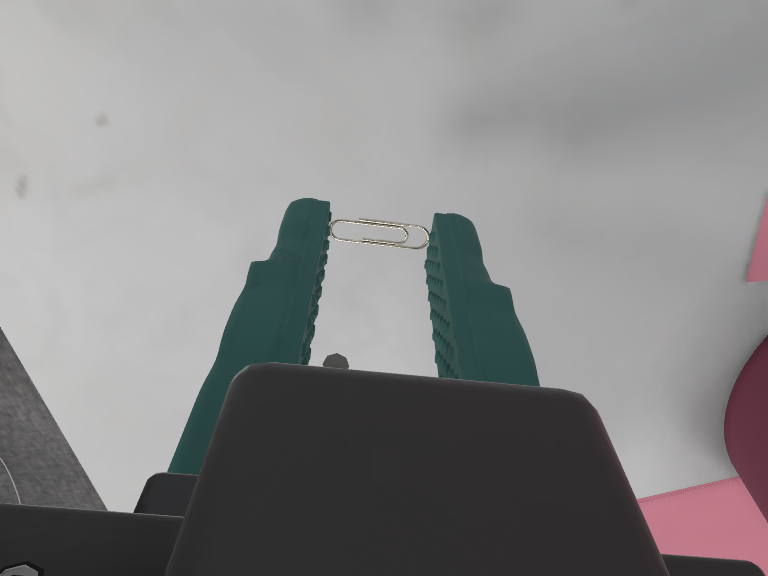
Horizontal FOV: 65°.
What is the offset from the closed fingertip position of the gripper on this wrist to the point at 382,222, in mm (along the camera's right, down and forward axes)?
(1, -3, -3)

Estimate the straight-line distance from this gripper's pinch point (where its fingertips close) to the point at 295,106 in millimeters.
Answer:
69

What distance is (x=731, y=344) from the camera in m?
0.26

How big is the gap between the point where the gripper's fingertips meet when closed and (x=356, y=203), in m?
0.06

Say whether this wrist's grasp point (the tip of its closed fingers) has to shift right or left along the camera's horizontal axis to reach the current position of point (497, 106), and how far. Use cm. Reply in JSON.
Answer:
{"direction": "right", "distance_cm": 4.0}

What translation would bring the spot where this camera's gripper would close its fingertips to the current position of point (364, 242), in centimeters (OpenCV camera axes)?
(-0.4, 0.2, 0.0)

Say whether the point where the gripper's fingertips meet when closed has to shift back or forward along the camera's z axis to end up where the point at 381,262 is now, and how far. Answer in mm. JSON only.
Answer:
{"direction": "forward", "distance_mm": 72}

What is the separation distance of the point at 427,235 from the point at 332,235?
26 millimetres

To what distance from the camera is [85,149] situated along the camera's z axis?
0.22 m

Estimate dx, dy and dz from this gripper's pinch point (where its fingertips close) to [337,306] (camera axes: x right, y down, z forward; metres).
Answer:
(-0.018, 0.023, 0.084)

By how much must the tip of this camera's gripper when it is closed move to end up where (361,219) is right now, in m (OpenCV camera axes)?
(-0.005, -0.004, -0.003)

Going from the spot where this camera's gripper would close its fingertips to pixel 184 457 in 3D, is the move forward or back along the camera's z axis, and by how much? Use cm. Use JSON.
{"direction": "back", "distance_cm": 8.7}

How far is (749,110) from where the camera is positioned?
20.6cm

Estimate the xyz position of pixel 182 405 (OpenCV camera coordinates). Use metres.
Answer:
(-0.094, 0.055, 0.283)

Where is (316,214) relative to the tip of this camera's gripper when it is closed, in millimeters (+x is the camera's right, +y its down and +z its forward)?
(-16, -4, -14)

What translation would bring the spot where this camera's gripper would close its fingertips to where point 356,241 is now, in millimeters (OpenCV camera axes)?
(-6, 2, 0)

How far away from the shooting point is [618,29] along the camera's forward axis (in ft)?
0.64

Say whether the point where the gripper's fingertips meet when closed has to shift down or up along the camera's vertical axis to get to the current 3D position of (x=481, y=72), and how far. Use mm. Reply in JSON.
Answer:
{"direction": "up", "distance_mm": 57}
